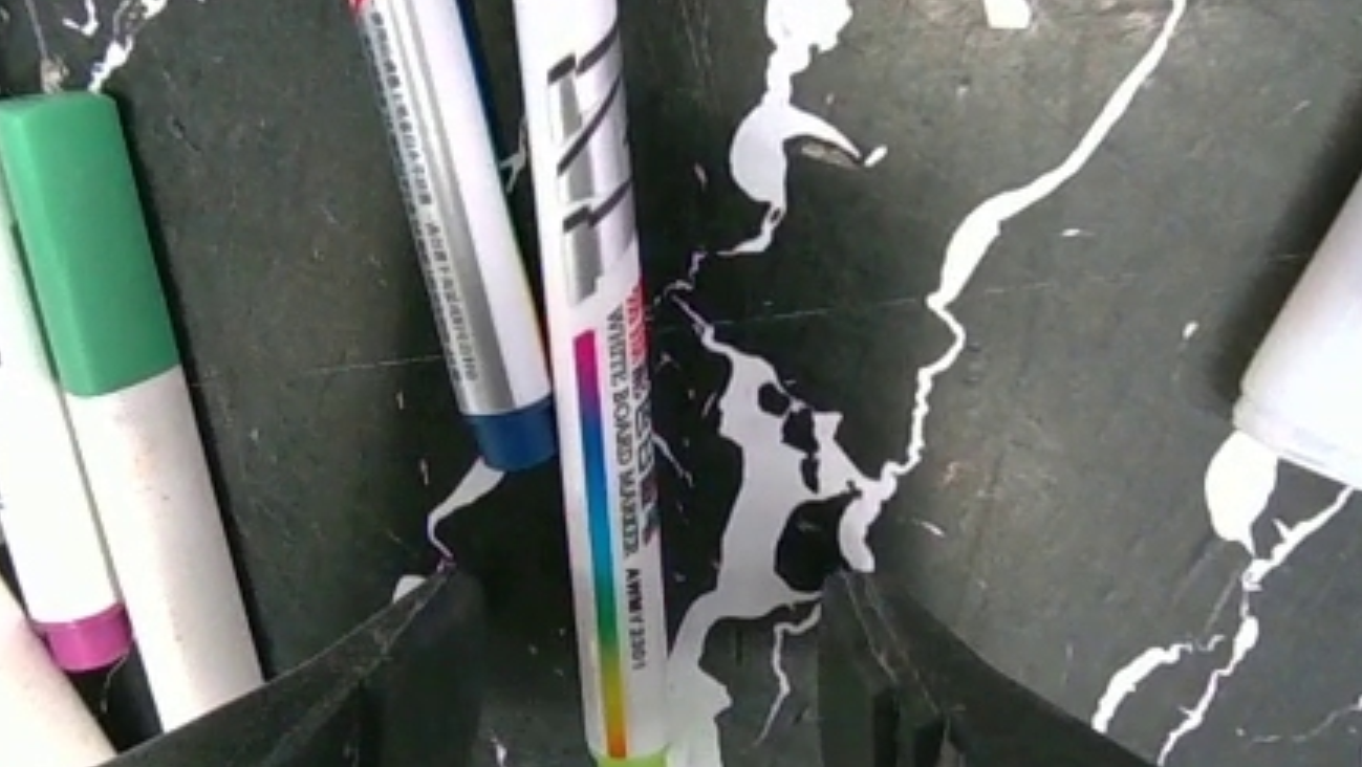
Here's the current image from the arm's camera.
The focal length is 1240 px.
Q1. I'd like the distance from the camera to the green pen cap at [73, 190].
(A) 3.4 in
(B) 4.9 in
A1. B

Q2. I'd like the real length of the green pen cap at [73, 190], please.
(A) 0.6 in
(B) 1.2 in
A2. B

